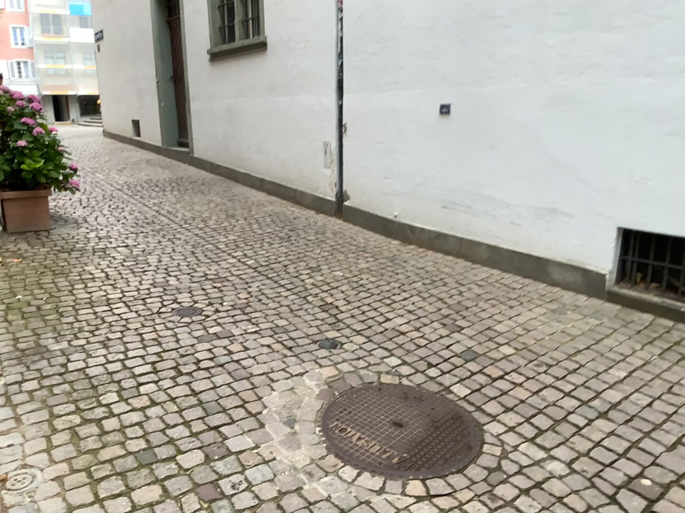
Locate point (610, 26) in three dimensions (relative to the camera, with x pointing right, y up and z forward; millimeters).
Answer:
(1690, 1425, 3520)

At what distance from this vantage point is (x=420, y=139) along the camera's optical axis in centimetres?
491

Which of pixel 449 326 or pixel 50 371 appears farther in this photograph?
pixel 449 326

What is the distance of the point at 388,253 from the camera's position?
4898mm

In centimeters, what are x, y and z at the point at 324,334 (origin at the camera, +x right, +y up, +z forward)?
(-8, -47, 348)

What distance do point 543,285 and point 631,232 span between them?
0.69m

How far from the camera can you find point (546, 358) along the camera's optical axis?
3135 millimetres

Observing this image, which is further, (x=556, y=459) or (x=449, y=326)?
(x=449, y=326)

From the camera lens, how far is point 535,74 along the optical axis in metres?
3.95

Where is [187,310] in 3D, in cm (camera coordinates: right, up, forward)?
(-98, -35, 374)

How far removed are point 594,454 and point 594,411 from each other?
1.06ft

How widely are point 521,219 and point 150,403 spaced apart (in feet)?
9.56

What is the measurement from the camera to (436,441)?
8.15 feet

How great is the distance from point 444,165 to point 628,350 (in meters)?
2.17

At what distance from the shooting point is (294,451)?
7.73 ft

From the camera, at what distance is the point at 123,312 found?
364 cm

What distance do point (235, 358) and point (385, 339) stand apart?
902 mm

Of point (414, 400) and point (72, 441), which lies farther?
point (414, 400)

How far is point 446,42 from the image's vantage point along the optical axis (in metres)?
4.53

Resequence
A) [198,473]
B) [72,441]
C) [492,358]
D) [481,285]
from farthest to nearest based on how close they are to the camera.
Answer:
[481,285] → [492,358] → [72,441] → [198,473]

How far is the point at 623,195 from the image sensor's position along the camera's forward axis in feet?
11.9

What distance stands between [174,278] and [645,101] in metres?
3.41

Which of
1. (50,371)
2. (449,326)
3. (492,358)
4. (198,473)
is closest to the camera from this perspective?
(198,473)
